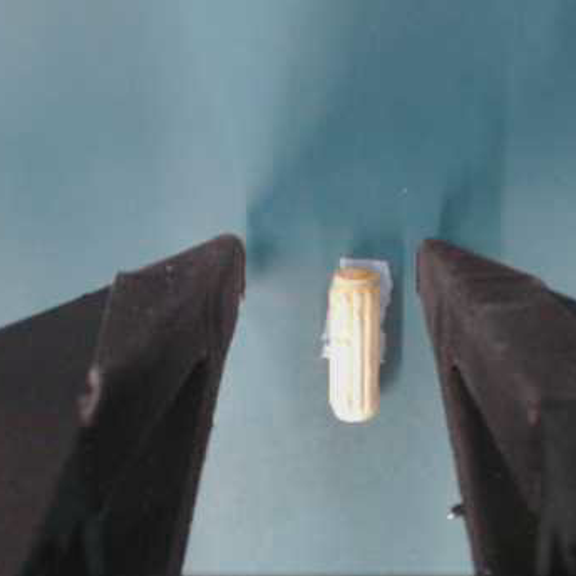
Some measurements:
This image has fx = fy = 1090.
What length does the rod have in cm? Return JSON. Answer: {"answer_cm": 2.6}
